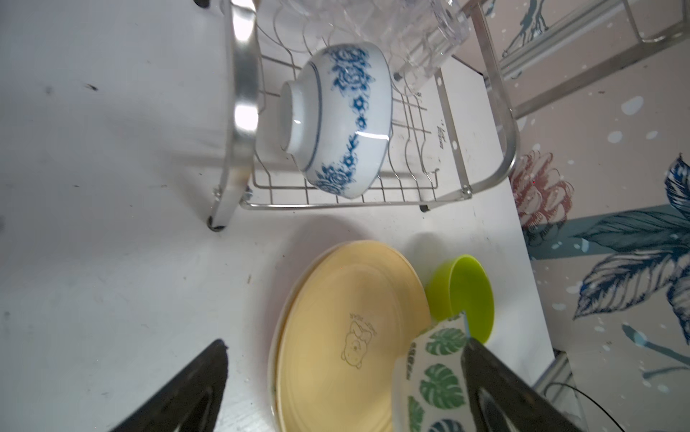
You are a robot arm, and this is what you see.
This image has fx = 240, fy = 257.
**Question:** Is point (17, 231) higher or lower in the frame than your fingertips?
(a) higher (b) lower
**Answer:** (a) higher

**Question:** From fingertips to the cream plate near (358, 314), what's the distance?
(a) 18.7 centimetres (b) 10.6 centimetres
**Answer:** (a) 18.7 centimetres

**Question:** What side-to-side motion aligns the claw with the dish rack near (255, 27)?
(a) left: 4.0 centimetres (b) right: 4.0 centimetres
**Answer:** (a) left: 4.0 centimetres

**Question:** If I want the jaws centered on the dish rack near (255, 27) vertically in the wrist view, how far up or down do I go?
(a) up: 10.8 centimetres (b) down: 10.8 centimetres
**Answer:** (a) up: 10.8 centimetres

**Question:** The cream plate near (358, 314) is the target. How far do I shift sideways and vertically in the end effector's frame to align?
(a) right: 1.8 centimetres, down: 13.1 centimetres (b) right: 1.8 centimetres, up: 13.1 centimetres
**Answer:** (a) right: 1.8 centimetres, down: 13.1 centimetres

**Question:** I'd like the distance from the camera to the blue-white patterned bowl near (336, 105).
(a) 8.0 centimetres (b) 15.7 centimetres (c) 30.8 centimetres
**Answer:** (b) 15.7 centimetres

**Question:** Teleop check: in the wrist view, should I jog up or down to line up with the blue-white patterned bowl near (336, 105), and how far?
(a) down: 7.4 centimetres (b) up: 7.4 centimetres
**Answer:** (b) up: 7.4 centimetres

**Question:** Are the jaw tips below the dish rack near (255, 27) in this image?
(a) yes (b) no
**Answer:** (a) yes

